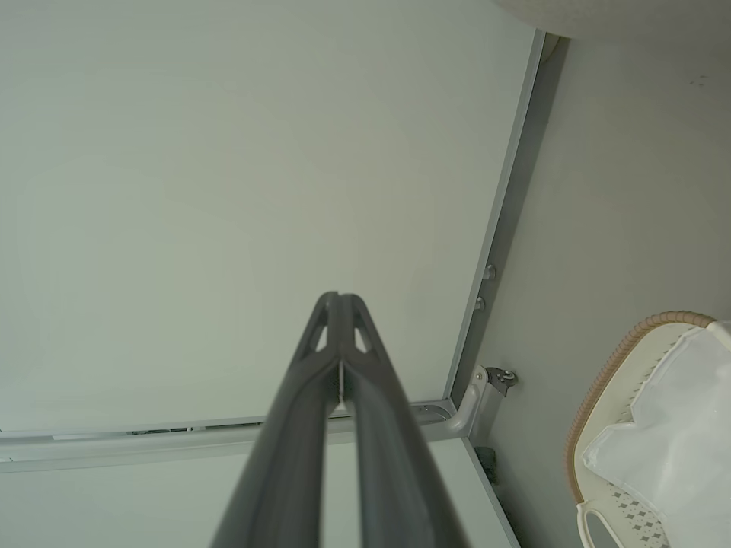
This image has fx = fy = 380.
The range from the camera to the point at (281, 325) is 0.828 m.
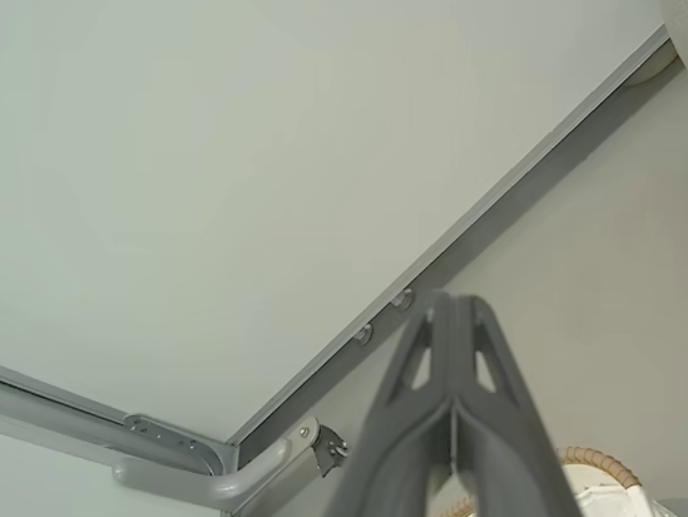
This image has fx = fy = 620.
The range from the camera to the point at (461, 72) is 0.690 m.
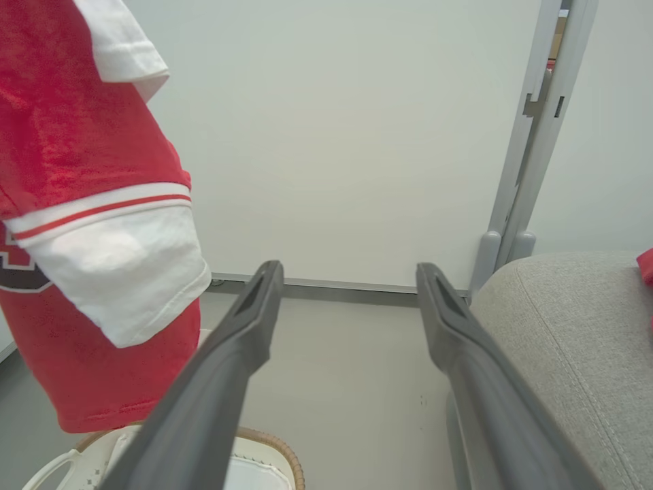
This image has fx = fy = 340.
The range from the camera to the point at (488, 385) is 0.067 m.
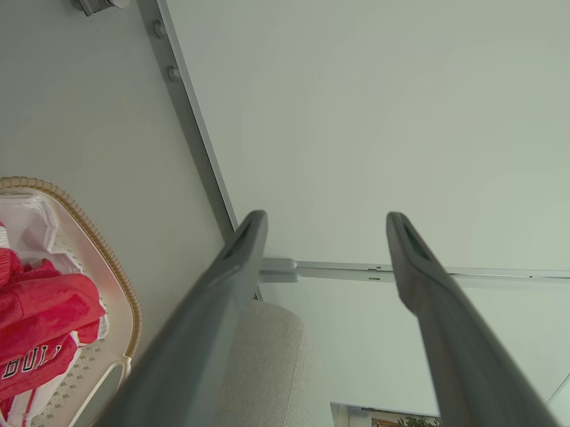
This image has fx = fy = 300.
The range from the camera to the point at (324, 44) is 0.555 m.
